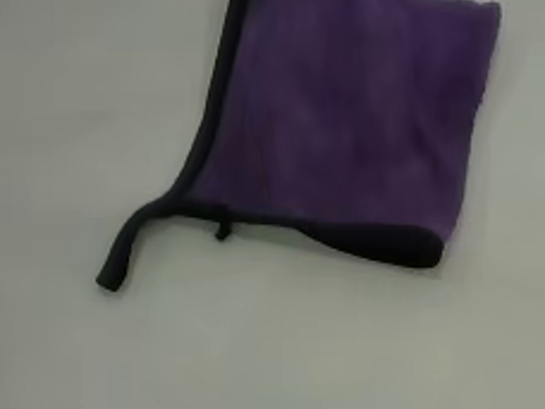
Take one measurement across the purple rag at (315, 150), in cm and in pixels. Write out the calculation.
Actual size ≈ 10.7 cm
Endpoints: (200, 122), (463, 186)
Size in the image = √((463 - 200)² + (186 - 122)²) = 271 px
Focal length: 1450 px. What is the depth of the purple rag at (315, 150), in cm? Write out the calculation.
Depth = focal length × actual size / size in the image = 1450 × 10.7 / 271 = 57.3 cm
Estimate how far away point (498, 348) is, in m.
0.535
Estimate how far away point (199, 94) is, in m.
0.592
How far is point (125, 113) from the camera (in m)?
0.586
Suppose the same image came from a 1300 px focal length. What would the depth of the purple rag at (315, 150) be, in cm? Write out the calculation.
Depth = focal length × actual size / size in the image = 1300 × 10.7 / 271 = 51.3 cm
